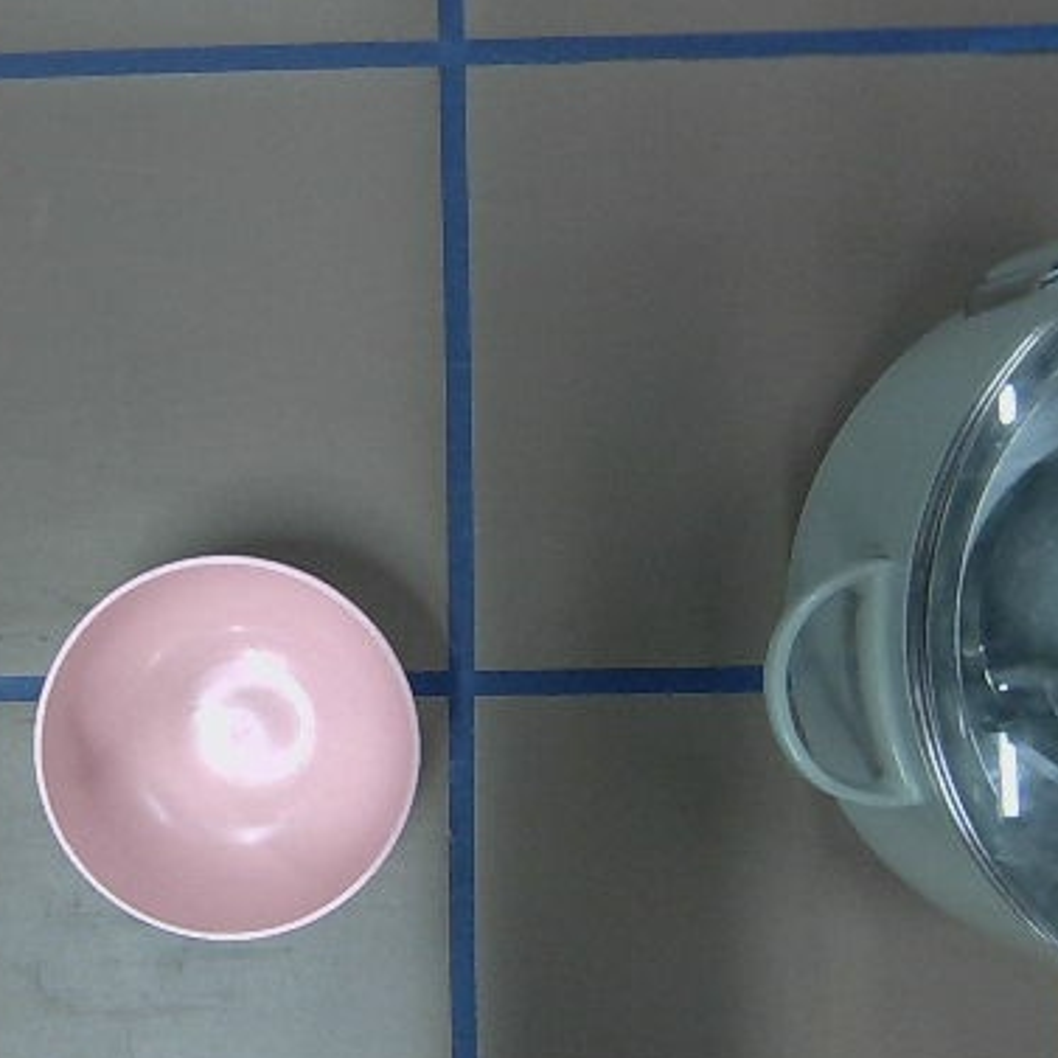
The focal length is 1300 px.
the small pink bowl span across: 13.4 cm
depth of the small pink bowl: 50.0 cm
